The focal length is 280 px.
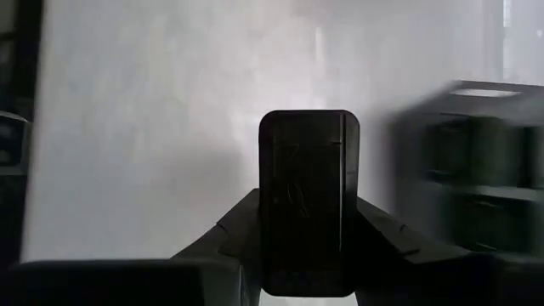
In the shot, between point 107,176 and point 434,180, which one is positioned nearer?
point 107,176

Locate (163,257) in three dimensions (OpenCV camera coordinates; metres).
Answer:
(-0.098, 0.090, 0.240)

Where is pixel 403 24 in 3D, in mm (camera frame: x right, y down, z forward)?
(138, -141, 293)

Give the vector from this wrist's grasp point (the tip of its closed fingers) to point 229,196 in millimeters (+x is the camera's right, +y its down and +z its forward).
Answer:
(-53, 20, 144)

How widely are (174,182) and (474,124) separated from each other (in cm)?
27.8

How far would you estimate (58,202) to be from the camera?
0.226 meters

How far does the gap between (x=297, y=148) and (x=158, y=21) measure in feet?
0.756

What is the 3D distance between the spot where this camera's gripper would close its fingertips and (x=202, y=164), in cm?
15.9

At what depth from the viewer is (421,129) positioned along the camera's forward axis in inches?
11.39

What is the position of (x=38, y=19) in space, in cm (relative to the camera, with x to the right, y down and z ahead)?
(-19.7, -11.3, 22.7)

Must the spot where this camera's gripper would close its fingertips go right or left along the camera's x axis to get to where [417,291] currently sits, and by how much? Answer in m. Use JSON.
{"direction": "right", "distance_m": 0.020}

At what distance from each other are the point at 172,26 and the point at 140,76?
0.176 ft

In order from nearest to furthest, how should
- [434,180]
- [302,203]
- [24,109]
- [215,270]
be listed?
1. [215,270]
2. [302,203]
3. [24,109]
4. [434,180]

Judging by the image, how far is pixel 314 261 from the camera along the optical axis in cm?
8.1

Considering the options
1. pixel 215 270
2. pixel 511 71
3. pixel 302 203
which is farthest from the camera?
pixel 511 71

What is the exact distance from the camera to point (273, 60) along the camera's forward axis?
26.5 centimetres

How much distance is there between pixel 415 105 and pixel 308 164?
260mm

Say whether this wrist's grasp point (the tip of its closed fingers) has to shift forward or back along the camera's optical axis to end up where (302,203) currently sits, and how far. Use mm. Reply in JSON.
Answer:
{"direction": "back", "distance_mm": 28}

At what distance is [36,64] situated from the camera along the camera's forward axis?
0.742 ft

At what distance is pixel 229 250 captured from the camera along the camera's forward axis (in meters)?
0.063

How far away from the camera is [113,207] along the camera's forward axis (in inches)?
9.19

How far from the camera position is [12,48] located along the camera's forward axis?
0.223 metres

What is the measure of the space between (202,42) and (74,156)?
149mm

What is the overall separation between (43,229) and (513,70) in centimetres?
50.6

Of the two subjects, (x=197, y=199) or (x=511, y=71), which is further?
(x=511, y=71)

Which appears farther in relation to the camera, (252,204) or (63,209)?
(63,209)

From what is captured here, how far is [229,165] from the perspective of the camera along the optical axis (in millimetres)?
254
